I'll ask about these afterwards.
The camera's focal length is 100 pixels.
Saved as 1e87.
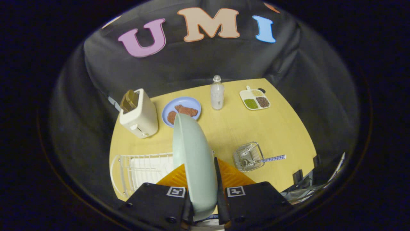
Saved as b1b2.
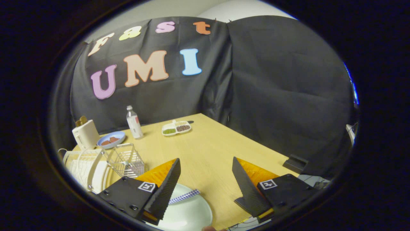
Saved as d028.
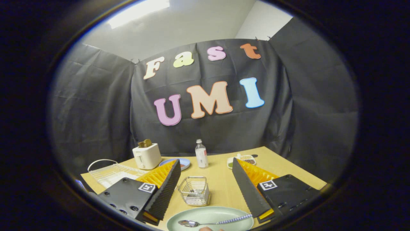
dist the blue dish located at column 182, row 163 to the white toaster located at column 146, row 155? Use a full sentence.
distance from the blue dish located at column 182, row 163 to the white toaster located at column 146, row 155 is roughly 9.5 inches
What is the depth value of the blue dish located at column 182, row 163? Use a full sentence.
The camera's distance to the blue dish located at column 182, row 163 comes out to 24.5 inches.
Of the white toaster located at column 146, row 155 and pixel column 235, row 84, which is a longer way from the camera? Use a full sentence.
Of the two, the white toaster located at column 146, row 155 and pixel column 235, row 84, the farther is pixel column 235, row 84.
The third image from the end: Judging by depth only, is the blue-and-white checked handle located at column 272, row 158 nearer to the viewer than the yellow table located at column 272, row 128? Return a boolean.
true
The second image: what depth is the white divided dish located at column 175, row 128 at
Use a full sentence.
The white divided dish located at column 175, row 128 lies at roughly 21.1 inches from the camera.
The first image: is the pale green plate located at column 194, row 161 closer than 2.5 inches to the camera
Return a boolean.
false
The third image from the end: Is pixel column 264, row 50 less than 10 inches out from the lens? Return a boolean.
false
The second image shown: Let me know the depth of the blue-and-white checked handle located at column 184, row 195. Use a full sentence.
The estimated depth of the blue-and-white checked handle located at column 184, row 195 from the camera is 6.5 inches.
